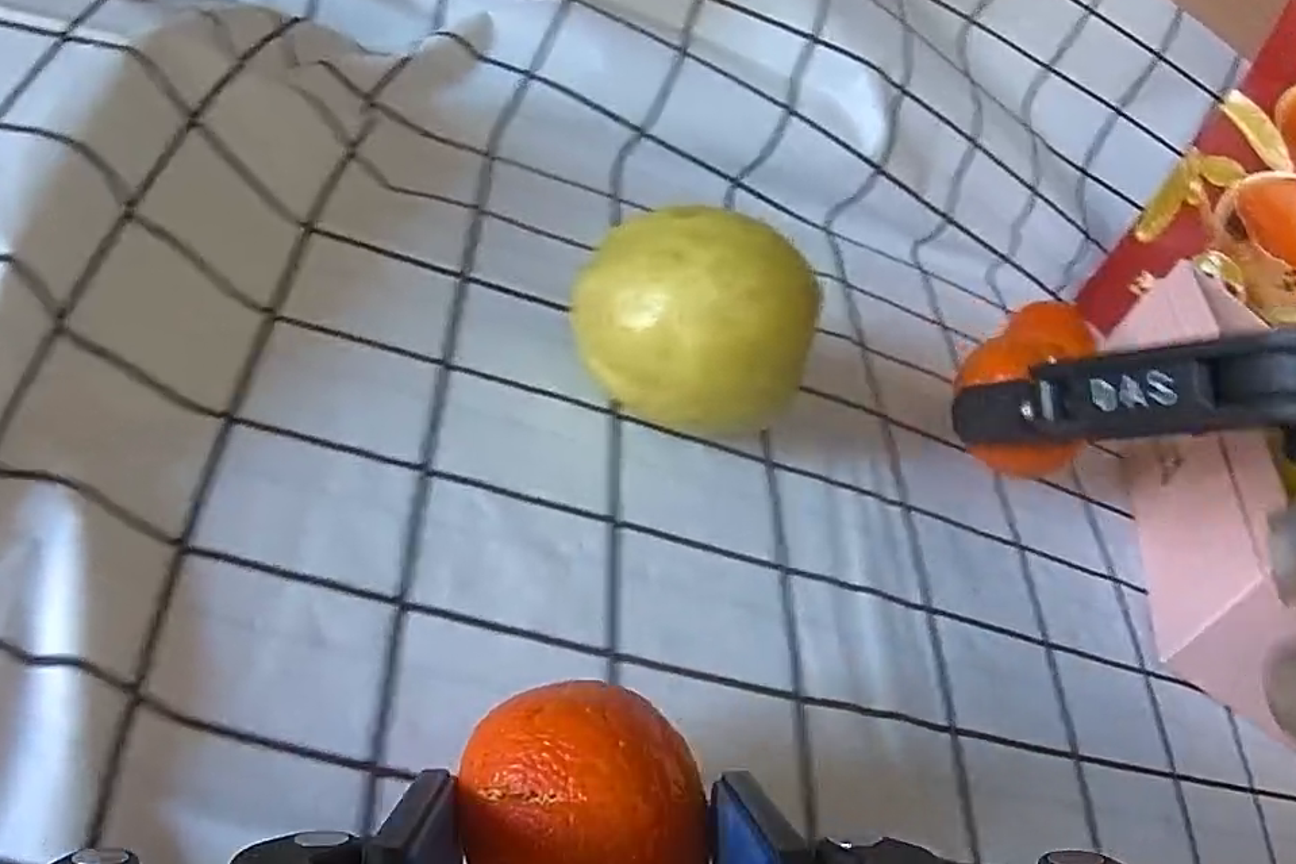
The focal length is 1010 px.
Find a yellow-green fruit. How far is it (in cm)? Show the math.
Location: (692, 314)
Edges: (573, 294), (811, 341)
Apparent span = √((811 - 573)² + (341 - 294)²) = 243 px
Real span ≈ 6.2 cm
Depth = focal length × real span / apparent span = 1010 × 6.2 / 243 = 25.8 cm
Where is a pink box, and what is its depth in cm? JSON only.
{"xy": [1202, 496], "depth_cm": 31.5}
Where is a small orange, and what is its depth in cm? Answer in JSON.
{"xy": [579, 790], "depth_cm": 12.6}
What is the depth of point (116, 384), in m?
0.210
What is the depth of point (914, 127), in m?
0.388
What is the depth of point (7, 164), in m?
0.197
